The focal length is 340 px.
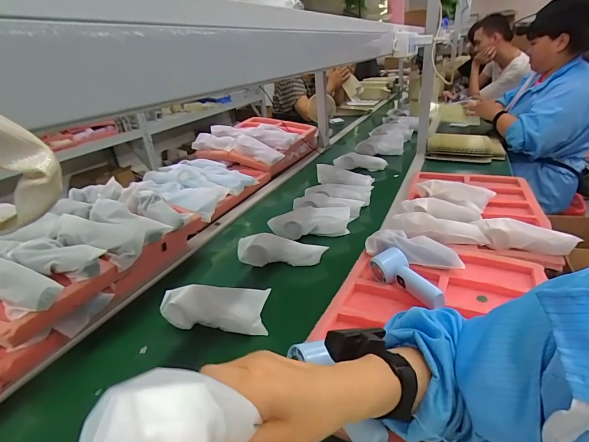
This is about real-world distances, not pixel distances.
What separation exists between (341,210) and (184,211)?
382 millimetres

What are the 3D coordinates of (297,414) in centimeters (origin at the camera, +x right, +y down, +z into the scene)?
(0.3, 14.2, 24.9)

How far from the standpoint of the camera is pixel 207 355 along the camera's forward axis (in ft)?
1.842

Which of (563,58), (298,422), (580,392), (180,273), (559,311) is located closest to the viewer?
(580,392)

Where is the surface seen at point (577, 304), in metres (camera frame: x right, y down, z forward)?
(0.182, 0.053, 0.203)

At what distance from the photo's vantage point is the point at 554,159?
1.242 meters

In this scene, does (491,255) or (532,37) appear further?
(532,37)

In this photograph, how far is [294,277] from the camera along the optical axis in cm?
76.4

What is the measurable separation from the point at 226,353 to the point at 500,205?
76.3 cm

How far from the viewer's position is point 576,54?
117.2cm

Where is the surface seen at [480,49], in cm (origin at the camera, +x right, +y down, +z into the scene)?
(112.7, -103.9, 196.0)

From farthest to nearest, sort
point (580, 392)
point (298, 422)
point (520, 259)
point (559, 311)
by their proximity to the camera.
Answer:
point (520, 259) → point (298, 422) → point (559, 311) → point (580, 392)

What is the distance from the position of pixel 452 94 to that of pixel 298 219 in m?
2.022

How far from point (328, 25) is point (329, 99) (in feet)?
4.389

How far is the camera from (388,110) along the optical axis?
2.562m

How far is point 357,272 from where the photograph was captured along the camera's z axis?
0.637 m

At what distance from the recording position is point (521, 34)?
122.4 cm

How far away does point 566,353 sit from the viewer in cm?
19.9

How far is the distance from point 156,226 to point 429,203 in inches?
24.44

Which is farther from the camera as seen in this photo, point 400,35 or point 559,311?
point 400,35

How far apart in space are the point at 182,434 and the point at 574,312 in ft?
0.800

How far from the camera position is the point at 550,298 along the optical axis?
217 millimetres

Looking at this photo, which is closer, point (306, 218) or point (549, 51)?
point (306, 218)
